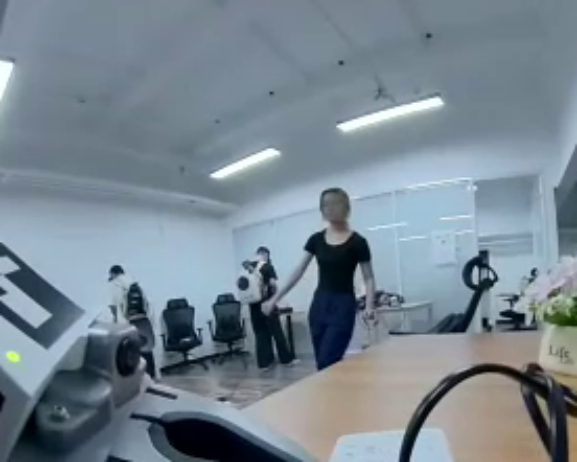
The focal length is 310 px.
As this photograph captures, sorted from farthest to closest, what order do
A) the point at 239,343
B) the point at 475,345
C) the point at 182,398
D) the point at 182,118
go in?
the point at 239,343 > the point at 182,118 > the point at 475,345 > the point at 182,398

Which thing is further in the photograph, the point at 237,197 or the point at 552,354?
the point at 237,197

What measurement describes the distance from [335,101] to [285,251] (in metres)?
2.38

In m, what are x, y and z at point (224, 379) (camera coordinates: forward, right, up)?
(3.858, -0.898, -1.798)

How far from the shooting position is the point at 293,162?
5.46m

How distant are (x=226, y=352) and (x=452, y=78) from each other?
534.8 centimetres

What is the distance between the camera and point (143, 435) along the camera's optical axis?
0.11 m

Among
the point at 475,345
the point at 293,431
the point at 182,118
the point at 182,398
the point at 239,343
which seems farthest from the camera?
the point at 239,343

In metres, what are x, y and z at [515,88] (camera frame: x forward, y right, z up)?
(3.504, 2.665, 2.072)

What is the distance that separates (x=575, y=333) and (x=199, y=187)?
569.8cm

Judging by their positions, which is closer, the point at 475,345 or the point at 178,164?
the point at 475,345

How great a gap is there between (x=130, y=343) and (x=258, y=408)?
0.34 metres

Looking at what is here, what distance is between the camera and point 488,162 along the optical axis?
12.203 ft

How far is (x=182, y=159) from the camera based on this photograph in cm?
545.3

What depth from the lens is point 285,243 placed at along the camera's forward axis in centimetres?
542.4

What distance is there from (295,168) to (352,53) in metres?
2.11

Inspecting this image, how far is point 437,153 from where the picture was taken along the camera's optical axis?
13.605 feet

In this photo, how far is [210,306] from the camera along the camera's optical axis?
5.66 m

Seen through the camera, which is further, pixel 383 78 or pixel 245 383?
pixel 383 78

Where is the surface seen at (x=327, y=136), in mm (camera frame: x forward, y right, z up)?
(5137, 544, 1460)

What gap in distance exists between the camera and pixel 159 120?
4904 mm

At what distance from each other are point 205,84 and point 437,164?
123.16 inches

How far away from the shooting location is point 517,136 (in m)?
3.52
